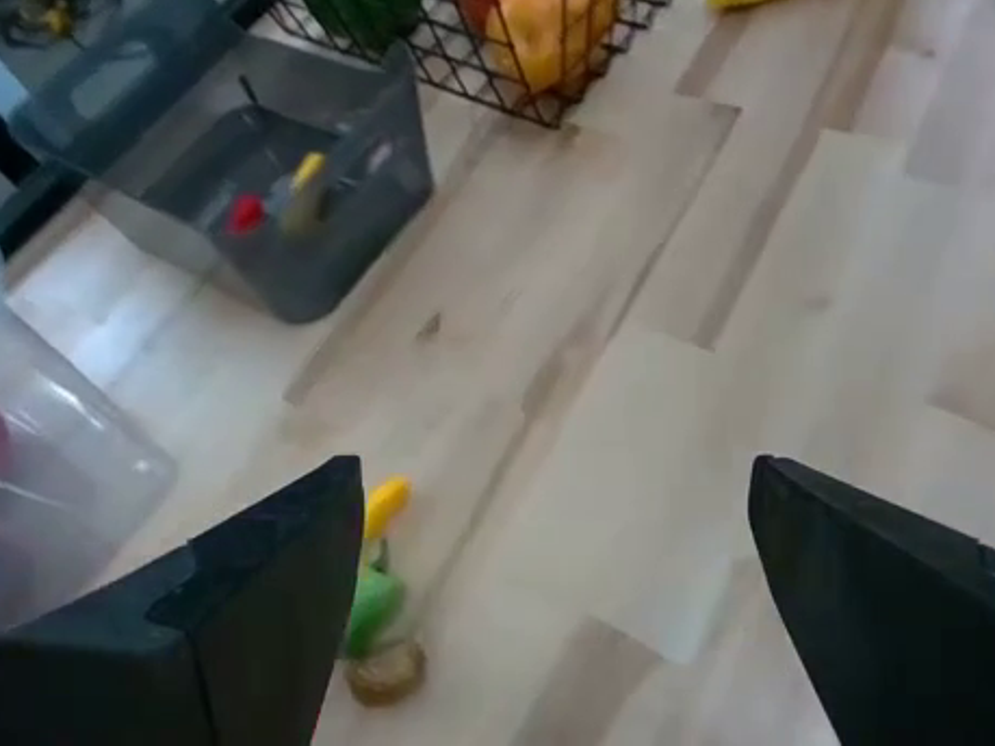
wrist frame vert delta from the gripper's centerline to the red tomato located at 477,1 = up by 11.7 centimeters
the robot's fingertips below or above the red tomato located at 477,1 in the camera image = below
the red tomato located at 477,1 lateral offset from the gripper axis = left by 2.3 centimeters
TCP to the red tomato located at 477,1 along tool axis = 38.0 centimeters
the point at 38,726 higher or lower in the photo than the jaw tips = lower
